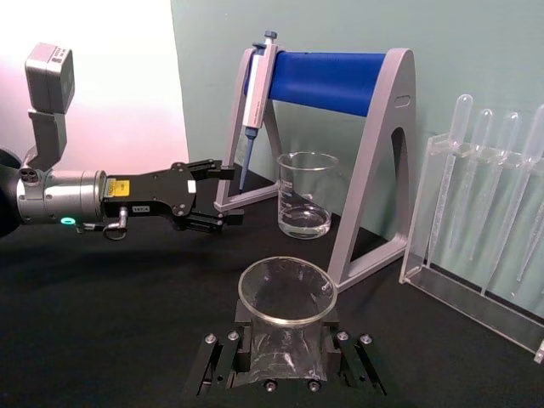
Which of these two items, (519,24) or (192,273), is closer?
(519,24)

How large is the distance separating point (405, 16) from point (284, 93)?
0.582ft

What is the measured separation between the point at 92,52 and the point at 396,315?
0.935 m

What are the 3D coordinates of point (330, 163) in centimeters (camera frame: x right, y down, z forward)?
(9.4, -6.3, 52.2)

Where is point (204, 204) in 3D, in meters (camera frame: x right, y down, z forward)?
(-0.125, 0.000, 0.638)

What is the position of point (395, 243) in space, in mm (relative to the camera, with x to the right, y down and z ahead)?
(179, 56, 476)

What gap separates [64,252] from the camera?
18.97 inches

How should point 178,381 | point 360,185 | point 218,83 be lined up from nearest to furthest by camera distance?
point 178,381 → point 360,185 → point 218,83

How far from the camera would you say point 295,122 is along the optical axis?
0.636 m

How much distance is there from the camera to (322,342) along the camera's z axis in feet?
0.491

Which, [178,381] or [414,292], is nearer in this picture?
[178,381]

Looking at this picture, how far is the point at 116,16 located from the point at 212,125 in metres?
0.369

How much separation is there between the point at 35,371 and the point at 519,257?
0.507 metres

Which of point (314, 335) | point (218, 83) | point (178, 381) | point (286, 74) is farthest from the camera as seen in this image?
point (218, 83)

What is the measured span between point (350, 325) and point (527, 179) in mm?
237

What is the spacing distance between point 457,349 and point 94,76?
98.6cm

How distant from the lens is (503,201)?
365mm

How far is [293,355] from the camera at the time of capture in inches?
5.87

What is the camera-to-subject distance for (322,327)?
0.498 ft

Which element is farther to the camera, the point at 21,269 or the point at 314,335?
the point at 21,269

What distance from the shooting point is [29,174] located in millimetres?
309

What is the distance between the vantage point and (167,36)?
94.1 centimetres

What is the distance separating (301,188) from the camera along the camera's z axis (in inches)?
19.18
